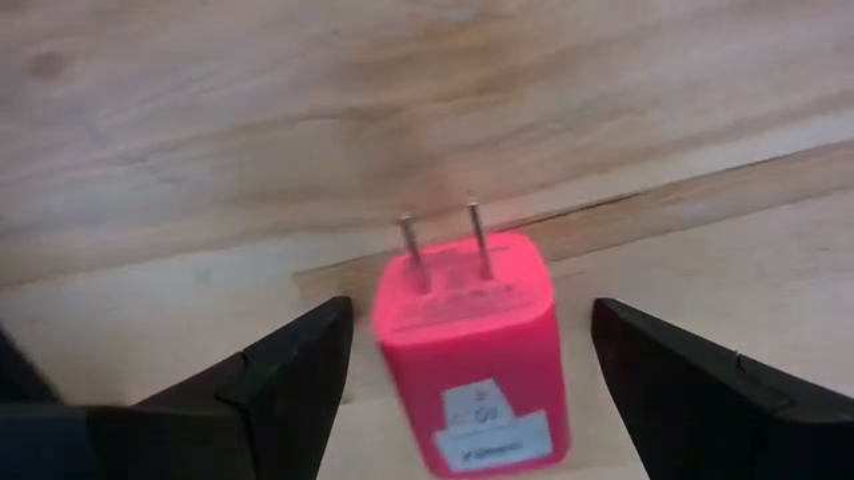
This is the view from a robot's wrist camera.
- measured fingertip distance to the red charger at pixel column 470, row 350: 1.4 inches.
